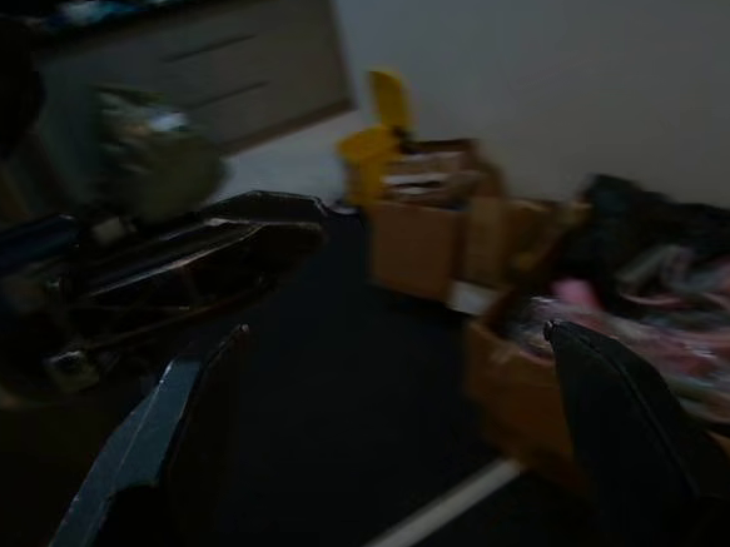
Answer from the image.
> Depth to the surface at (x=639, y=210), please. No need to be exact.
~32 in
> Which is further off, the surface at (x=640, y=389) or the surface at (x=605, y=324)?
the surface at (x=605, y=324)
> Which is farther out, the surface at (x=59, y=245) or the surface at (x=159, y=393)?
the surface at (x=59, y=245)
